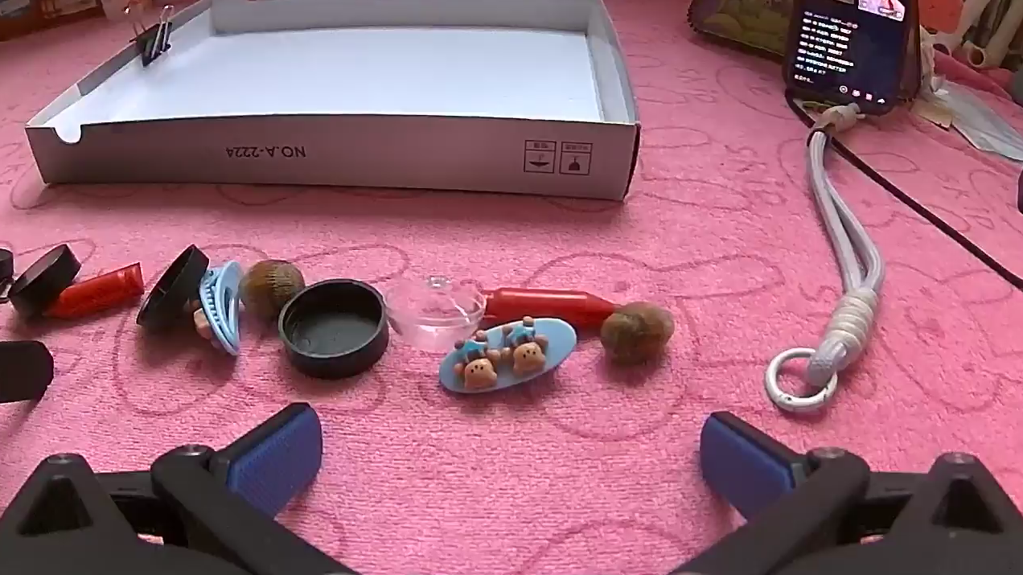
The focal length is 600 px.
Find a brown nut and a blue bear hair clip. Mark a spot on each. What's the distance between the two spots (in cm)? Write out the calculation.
Brown nut: at (636, 332), depth ≈ 17.1 cm
Blue bear hair clip: at (507, 360), depth ≈ 16.7 cm
Gap across the image ≈ 3.8 cm
Depth gap = 17.1 - 16.7 = 0.4 cm
Distance = sqrt(gap across the image^2 + depth gap^2) = sqrt(3.8^2 + 0.4^2) = 3.8 cm
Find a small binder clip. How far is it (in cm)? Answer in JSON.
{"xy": [155, 39], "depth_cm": 32.6}
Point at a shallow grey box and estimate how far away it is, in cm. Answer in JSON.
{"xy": [330, 171], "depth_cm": 23.8}
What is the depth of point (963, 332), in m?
0.190
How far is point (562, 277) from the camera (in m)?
0.209
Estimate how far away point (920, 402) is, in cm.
16.5
